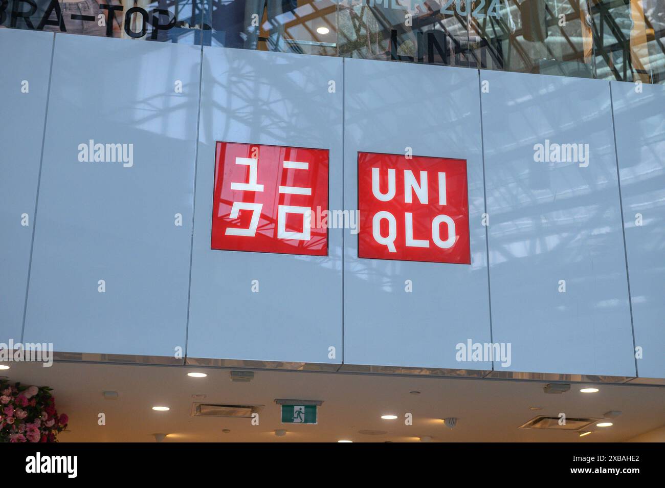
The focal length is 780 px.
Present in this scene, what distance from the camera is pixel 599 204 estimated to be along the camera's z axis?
8.08m

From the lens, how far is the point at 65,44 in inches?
301

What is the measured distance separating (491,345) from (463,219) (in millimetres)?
1272

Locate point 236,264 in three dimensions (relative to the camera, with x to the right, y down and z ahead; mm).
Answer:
(-901, 194, 7258)

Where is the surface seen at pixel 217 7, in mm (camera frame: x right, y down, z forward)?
(-1163, -2390, 7863)

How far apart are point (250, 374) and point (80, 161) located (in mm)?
2570

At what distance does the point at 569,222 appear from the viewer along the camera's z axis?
26.1 feet

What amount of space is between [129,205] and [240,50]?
196 cm

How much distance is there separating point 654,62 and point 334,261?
436 cm

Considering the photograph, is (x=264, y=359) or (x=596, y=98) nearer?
(x=264, y=359)

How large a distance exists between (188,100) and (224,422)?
392 centimetres

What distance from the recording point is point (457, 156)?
26.0ft

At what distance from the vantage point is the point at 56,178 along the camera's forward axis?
7.23m

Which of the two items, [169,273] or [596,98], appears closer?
[169,273]

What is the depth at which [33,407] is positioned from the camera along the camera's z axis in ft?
26.0

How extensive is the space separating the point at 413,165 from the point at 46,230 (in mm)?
3571

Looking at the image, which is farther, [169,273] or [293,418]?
[293,418]

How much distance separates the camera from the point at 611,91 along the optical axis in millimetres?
8484

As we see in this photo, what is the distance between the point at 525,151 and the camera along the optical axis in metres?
8.10

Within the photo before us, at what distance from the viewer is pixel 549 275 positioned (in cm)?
776
